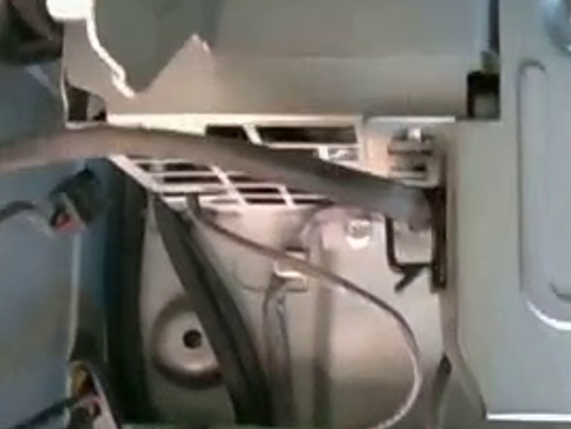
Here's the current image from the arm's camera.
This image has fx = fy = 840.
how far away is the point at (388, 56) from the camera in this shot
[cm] Roughly 15.4 cm.
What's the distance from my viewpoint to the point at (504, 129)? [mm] Roughly 148 mm.
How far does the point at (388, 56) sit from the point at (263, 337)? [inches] Roughly 4.4 in.
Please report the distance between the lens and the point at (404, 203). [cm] Roughly 15.0 cm.
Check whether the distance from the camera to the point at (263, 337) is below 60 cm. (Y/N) Y.
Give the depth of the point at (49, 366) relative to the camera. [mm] Roughly 207 mm.
